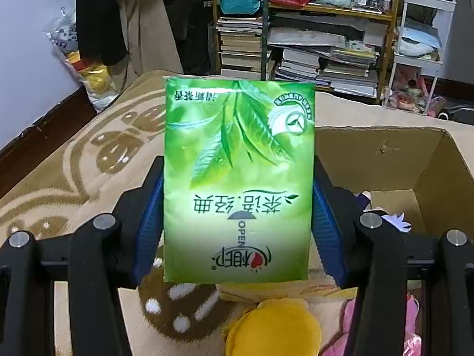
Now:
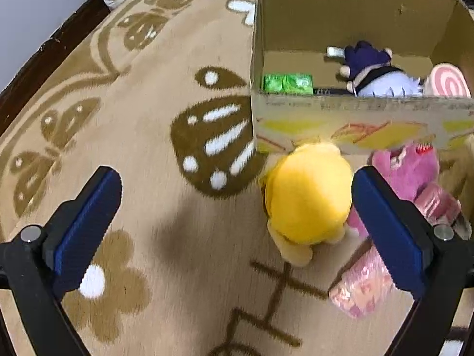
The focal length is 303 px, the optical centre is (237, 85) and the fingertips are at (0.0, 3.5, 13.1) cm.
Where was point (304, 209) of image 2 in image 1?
out of view
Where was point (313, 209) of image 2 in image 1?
out of view
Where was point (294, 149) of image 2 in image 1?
[259, 303]
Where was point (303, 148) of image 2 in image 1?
[269, 302]
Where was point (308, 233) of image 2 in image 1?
out of view
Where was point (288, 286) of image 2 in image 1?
out of view
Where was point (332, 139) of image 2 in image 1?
[300, 294]
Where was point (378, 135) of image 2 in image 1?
[350, 289]
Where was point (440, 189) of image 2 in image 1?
[414, 338]
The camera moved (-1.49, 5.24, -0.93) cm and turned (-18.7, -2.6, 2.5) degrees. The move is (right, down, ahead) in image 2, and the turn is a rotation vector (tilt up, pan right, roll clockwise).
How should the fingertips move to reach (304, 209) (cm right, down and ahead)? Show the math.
Match in image 1: out of view, so can't triangulate
Estimated depth ≈ 22.9 cm
Right of the camera ≈ 5.6 cm
Down from the camera ≈ 10.1 cm
From the fingertips = (right, down, depth) − fingertips = (5.6, 10.1, 22.9) − (0.0, 3.5, 13.1) = (5.6, 6.6, 9.8) cm
Would closing now pinch that exact spot? no
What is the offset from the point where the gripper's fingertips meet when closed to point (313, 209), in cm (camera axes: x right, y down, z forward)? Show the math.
Match in image 1: out of view, so can't triangulate
Estimated depth ≈ 22.6 cm
Right of the camera ≈ 6.2 cm
Down from the camera ≈ 10.0 cm
From the fingertips = (right, down, depth) − fingertips = (6.2, 10.0, 22.6) − (0.0, 3.5, 13.1) = (6.2, 6.5, 9.5) cm
Would closing now pinch that exact spot? no
